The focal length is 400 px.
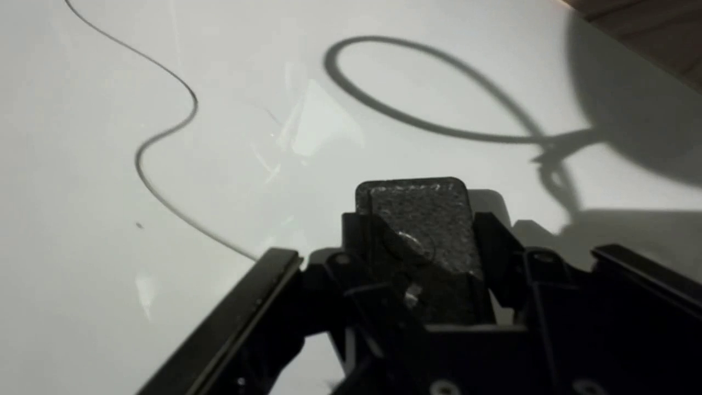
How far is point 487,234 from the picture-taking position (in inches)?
5.99

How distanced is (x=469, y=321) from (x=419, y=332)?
6.4 cm

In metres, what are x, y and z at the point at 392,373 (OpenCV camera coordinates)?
(0.008, 0.033, 0.076)

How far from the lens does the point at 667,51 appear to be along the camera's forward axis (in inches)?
16.26

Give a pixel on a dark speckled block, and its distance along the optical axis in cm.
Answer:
(425, 213), 16.8 cm

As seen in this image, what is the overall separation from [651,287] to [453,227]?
0.068 meters

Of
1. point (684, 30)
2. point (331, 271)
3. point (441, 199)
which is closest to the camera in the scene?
point (331, 271)

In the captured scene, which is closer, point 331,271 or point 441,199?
point 331,271

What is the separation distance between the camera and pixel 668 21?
45.6 cm

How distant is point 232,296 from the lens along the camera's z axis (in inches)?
4.08

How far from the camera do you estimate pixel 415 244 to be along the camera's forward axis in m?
0.160

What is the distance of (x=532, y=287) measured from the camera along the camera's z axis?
104 millimetres

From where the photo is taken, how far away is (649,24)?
17.34 inches

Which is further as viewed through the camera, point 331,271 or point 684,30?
point 684,30

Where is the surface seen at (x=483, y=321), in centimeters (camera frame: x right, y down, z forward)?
(4.7, 4.3, 14.1)

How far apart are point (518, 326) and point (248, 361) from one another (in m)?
0.065

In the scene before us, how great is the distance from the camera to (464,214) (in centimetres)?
16.6
